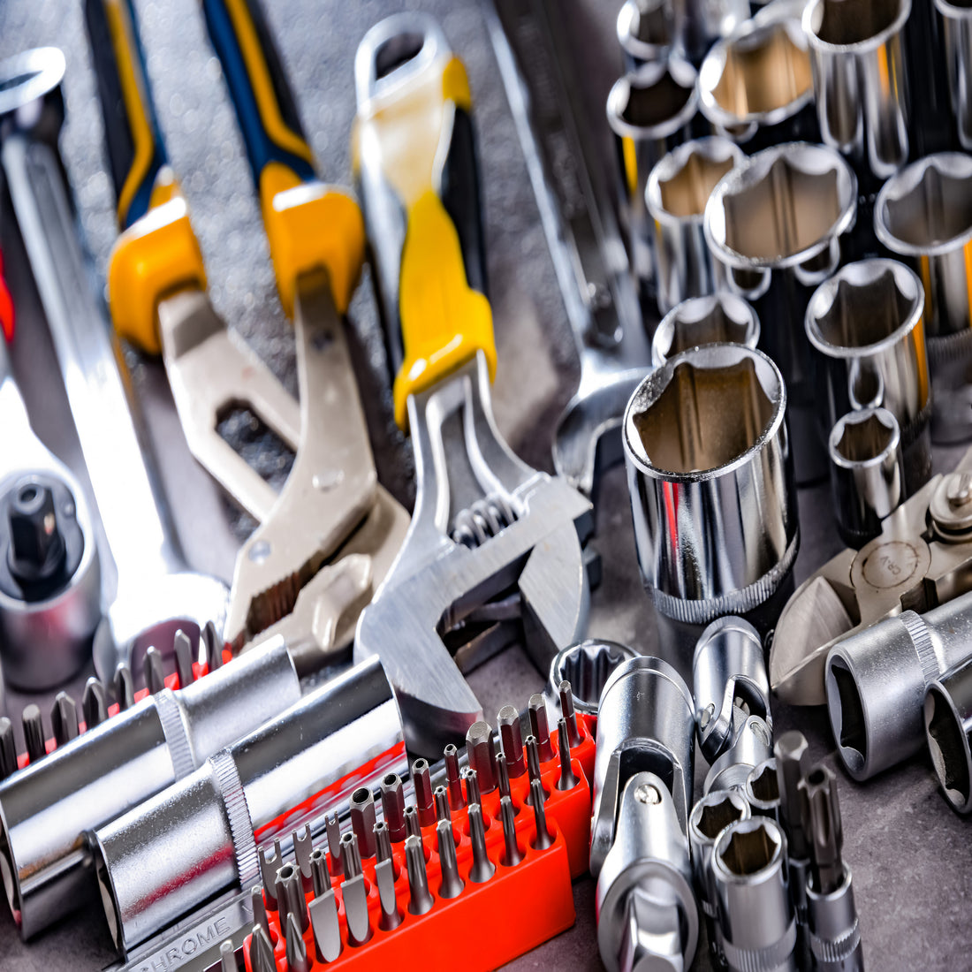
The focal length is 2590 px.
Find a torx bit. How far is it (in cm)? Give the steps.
Position in the image: (479, 847)
Edge pixels: (474, 803), (482, 883)
Apparent size = sqrt((482 - 474)^2 + (883 - 803)^2) = 80 px
Actual size ≈ 1.6 cm
Depth = focal length * actual size / apparent size = 2590 * 1.6 / 80 = 51.8 cm
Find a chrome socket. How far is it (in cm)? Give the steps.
Position in the image: (786, 261)
Edge pixels: (780, 145), (801, 480)
Apparent size = sqrt((801 - 780)^2 + (480 - 145)^2) = 336 px
Actual size ≈ 7.8 cm
Depth = focal length * actual size / apparent size = 2590 * 7.8 / 336 = 60.1 cm
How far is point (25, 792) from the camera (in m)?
0.547
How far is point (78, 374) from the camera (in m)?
0.658
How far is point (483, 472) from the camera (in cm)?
60.5
